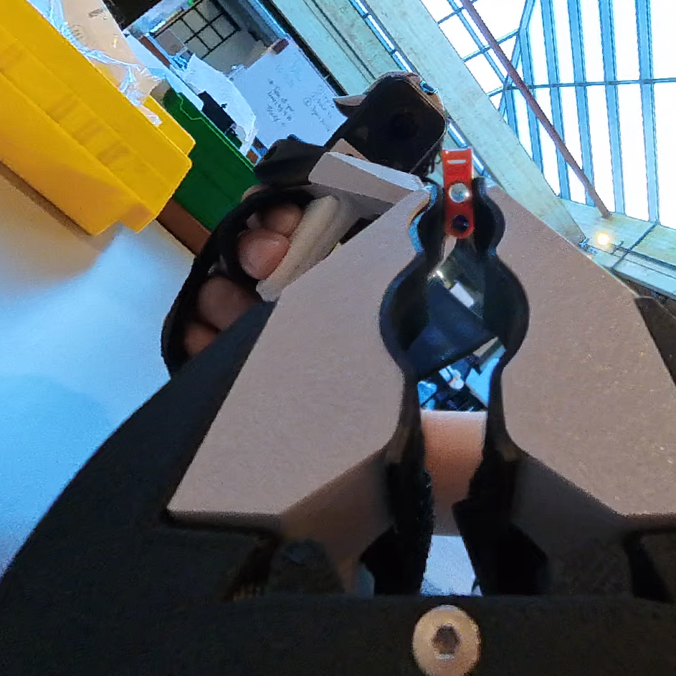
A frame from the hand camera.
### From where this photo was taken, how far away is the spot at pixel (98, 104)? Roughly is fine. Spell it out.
Forty-eight centimetres.

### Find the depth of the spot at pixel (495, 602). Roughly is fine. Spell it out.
Six centimetres.

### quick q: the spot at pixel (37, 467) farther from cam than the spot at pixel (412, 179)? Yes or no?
Yes.

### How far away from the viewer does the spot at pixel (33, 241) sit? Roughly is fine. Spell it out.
Forty-four centimetres.

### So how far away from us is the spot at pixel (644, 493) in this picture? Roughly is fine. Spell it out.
Six centimetres.

